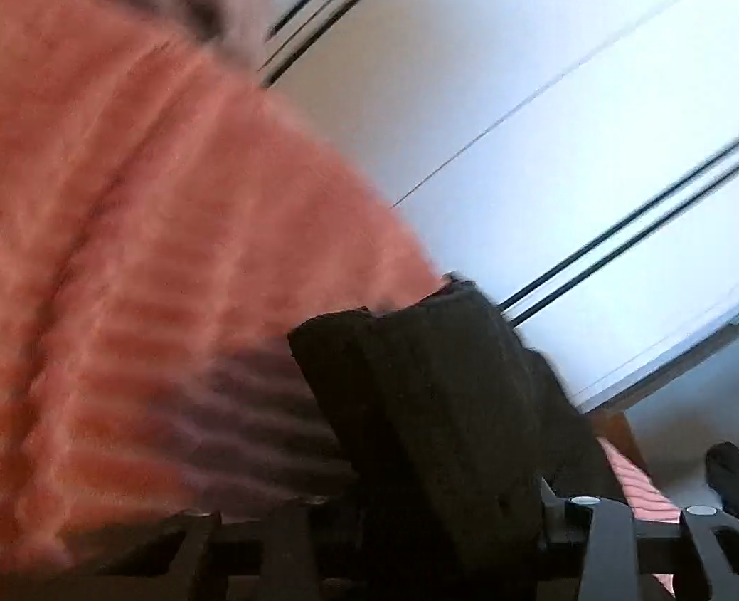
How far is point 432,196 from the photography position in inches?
42.98

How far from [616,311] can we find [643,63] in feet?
2.24

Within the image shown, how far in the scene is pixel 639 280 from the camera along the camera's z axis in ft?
4.06

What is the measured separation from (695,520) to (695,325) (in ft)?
5.06

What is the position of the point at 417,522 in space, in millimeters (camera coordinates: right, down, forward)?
(8, 42, 95)

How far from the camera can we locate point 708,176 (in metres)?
1.03

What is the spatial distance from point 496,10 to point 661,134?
45.6cm

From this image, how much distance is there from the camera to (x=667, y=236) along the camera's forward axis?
114.6 centimetres

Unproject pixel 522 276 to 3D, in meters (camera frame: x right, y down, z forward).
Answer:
(0.364, -0.060, 1.237)

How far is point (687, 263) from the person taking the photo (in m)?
1.20

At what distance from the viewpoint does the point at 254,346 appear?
14.1cm

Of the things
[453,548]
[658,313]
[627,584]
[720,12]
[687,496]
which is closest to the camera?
[627,584]

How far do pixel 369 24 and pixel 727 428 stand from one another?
234.6 cm

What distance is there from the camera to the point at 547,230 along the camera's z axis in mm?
1147

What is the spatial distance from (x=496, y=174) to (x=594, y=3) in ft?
1.34

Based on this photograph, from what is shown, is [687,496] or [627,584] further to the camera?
[687,496]

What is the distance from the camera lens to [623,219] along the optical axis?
3.675ft

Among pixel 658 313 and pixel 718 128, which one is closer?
pixel 718 128

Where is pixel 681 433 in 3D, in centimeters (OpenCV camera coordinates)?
(153.5, 64.2, 224.4)

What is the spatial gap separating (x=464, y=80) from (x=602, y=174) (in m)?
0.38

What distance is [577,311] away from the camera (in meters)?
1.31

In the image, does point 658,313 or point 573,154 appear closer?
point 573,154

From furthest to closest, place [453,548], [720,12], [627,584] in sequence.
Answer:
1. [720,12]
2. [453,548]
3. [627,584]
